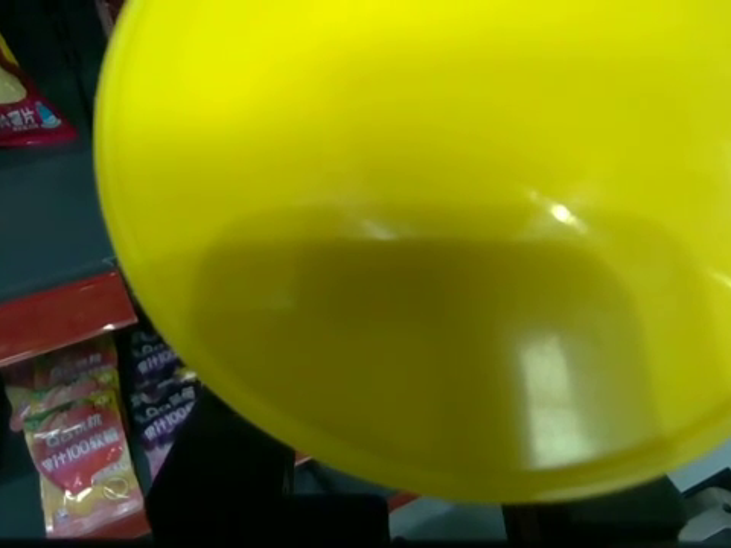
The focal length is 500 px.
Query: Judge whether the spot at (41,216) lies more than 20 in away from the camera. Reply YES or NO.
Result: NO
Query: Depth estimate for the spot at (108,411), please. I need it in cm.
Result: Approximately 64.3 cm.
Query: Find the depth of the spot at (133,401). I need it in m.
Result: 0.686 m, roughly.
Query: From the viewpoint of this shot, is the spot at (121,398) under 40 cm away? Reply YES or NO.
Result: NO
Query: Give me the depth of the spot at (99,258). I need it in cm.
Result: Close to 31.8 cm.
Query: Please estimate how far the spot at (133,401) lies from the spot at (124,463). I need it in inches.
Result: 3.6 in or so.
